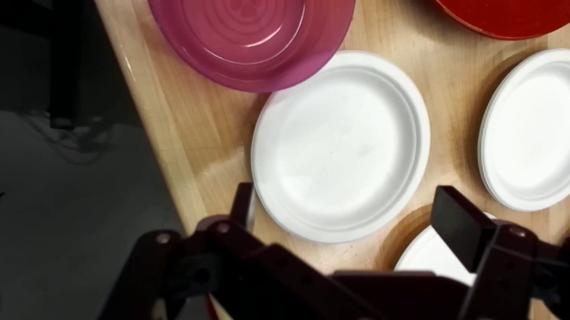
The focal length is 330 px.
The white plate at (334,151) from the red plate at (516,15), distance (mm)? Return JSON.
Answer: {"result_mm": 185}
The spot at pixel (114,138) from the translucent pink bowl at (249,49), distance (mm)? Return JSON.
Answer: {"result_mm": 1049}
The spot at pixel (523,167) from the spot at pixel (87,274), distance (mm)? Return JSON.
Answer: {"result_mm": 1370}
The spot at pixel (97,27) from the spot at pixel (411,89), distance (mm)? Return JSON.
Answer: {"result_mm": 1101}
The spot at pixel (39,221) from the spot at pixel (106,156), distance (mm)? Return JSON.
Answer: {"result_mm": 312}
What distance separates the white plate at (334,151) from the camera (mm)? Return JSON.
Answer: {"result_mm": 264}
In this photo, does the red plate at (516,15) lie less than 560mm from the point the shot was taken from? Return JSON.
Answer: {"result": true}
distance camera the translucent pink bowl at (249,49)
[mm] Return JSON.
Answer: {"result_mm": 226}
